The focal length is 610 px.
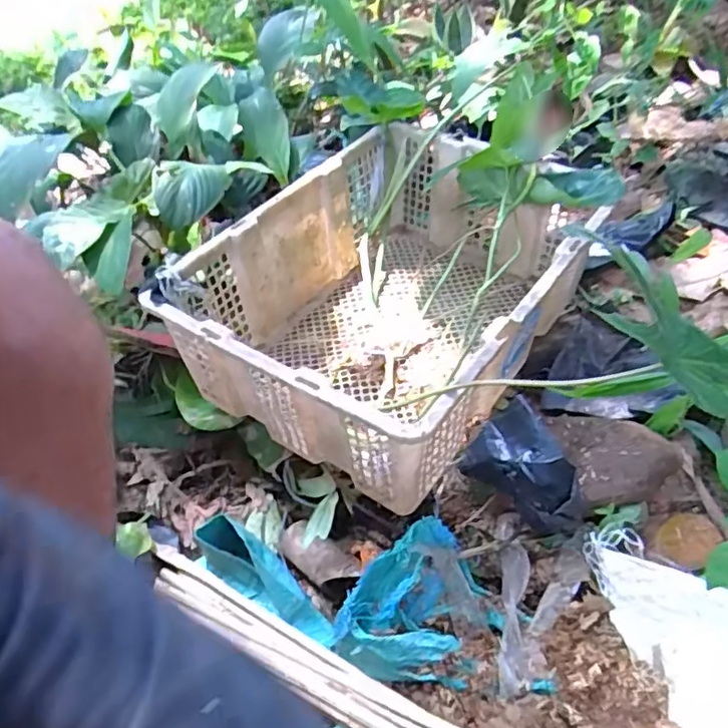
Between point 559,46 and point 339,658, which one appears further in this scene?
point 559,46

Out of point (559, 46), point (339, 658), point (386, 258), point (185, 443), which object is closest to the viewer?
point (339, 658)

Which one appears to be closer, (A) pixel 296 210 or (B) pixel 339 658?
(B) pixel 339 658

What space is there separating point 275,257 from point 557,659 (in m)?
0.541

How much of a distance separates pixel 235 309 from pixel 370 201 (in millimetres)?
285

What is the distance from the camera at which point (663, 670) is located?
1.677ft

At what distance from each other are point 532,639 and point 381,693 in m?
0.150

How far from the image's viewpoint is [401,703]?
0.563 metres

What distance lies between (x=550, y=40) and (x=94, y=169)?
32.88 inches

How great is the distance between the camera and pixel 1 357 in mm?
306

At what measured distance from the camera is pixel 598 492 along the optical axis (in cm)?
59.9

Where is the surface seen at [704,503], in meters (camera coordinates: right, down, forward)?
(0.346, 0.142, 0.624)

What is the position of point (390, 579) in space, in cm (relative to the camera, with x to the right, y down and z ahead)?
(2.5, 20.1, 57.4)

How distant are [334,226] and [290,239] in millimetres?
79

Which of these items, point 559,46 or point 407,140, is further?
point 559,46

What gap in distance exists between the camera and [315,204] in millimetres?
800

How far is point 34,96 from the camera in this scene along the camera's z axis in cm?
93.4

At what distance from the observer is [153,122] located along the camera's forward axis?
881 mm

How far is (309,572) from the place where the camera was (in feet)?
2.113

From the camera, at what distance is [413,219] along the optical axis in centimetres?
95.6

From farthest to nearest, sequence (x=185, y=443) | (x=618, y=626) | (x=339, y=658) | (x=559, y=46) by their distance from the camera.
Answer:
1. (x=559, y=46)
2. (x=185, y=443)
3. (x=339, y=658)
4. (x=618, y=626)

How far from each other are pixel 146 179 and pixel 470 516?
0.625 m

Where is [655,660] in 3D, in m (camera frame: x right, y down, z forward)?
(0.245, 0.249, 0.517)
